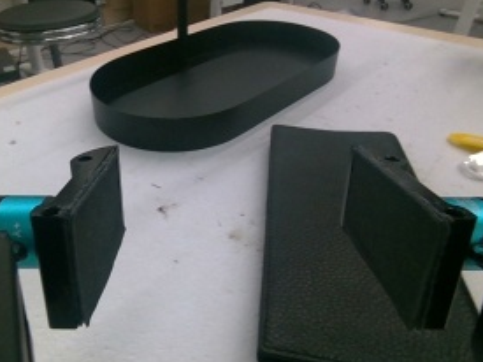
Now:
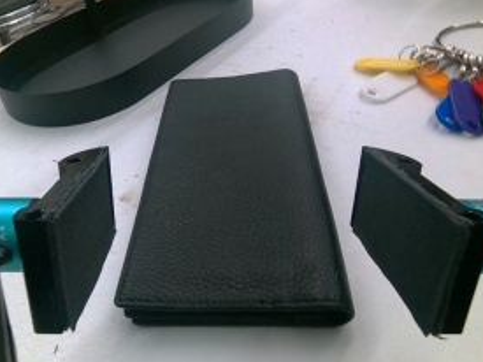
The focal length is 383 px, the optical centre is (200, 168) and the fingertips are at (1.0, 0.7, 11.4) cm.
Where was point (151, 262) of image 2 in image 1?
[290, 311]
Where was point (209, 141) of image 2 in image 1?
[324, 193]
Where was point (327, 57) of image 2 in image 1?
[418, 125]
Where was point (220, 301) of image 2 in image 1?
out of view
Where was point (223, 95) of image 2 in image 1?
[328, 148]
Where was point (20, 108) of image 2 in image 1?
[113, 125]
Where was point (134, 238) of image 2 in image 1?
[266, 282]
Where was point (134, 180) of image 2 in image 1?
[240, 218]
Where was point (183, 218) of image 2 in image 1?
[314, 269]
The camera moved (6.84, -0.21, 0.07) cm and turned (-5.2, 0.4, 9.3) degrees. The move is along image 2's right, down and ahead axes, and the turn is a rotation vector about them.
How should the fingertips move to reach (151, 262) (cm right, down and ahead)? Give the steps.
Same point in image 1: (290, 311)
Lens distortion: small
Corrected for the turn = (290, 311) rotated by (5.2, -0.4, -9.3) degrees = (303, 257)
Parallax in x = 303 - 151 = 152 px
Pixels from centre = 303 - 200 = 103 px
Depth = (focal length · move right - pixels from centre · move ahead) / parallax = (383 · 6.84 - 103 · 0.07) / 152 = (2619.72 - 7.21) / 152 = 2612.51 / 152 = 17.2 cm
Right of the camera = (x - centre x) · depth / focal length = (151 - 200) · 17.2 / 383 = -2.2 cm
Down from the camera = (y - centre y) · depth / focal length = (262 - 168) · 17.2 / 383 = 4.2 cm
Offset = (right, down, depth) - fingertips = (-2.2, 4.2, 17.2) - (1.0, 0.7, 11.4) = (-3.2, 3.5, 5.8) cm
Between the fingers? no
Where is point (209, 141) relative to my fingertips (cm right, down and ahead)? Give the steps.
Same point in image 1: (324, 193)
Lens distortion: small
Corrected for the turn = (324, 193) rotated by (5.2, -0.4, -9.3) degrees = (321, 138)
Parallax in x = 321 - 209 = 112 px
Pixels from centre = 321 - 200 = 121 px
Depth = (focal length · move right - pixels from centre · move ahead) / parallax = (383 · 6.84 - 121 · 0.07) / 112 = (2619.72 - 8.47) / 112 = 2611.25 / 112 = 23.3 cm
Right of the camera = (x - centre x) · depth / focal length = (209 - 200) · 23.3 / 383 = 0.5 cm
Down from the camera = (y - centre y) · depth / focal length = (141 - 168) · 23.3 / 383 = -1.6 cm
Offset = (right, down, depth) - fingertips = (0.5, -1.6, 23.3) - (1.0, 0.7, 11.4) = (-0.5, -2.3, 11.9) cm
Between the fingers? no
